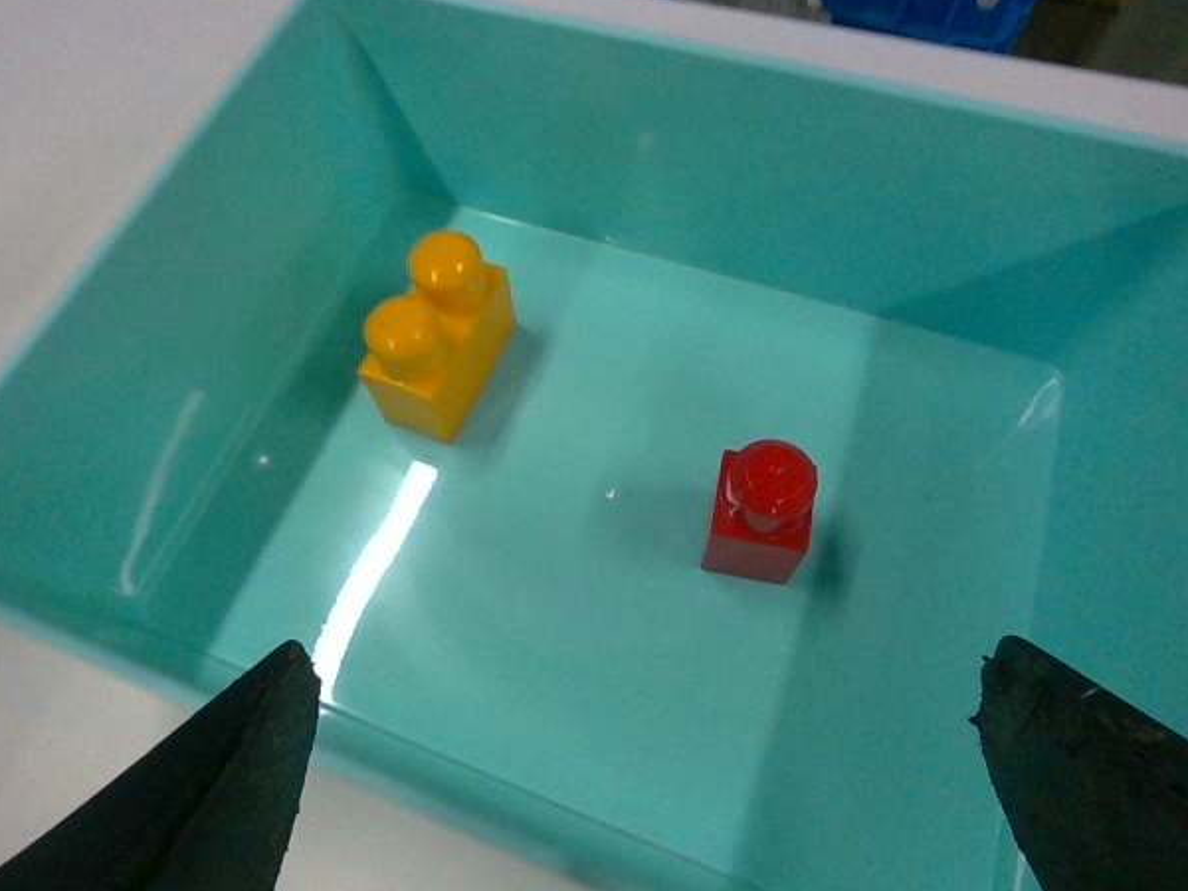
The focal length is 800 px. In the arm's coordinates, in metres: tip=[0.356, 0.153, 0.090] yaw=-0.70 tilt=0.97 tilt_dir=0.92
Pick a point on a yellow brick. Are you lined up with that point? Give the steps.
Yellow brick: pixel (436, 335)
Where the gripper would land if lowered vertically: (633, 765)
Gap right in the picture: about -0.064 m
Gap up in the picture: about 0.130 m
Picture right, in the arm's axes = (cos(yaw), sin(yaw)) = (cos(-0.70), sin(-0.70)) = (0.765, -0.644)
Picture up, in the arm's axes = (-sin(yaw), cos(yaw)) = (0.644, 0.765)
Move = gap right * picture right + gap up * picture up = -0.064 * (0.765, -0.644) + 0.130 * (0.644, 0.765) = (0.035, 0.141) m
Target = tip + move = (0.356, 0.153) + (0.035, 0.141) = (0.391, 0.294) m
Length of the move = sqrt(0.035^2 + 0.141^2) = 0.145 m
Lined up (within 0.02 m)? 0.145 >= 0.02, so no
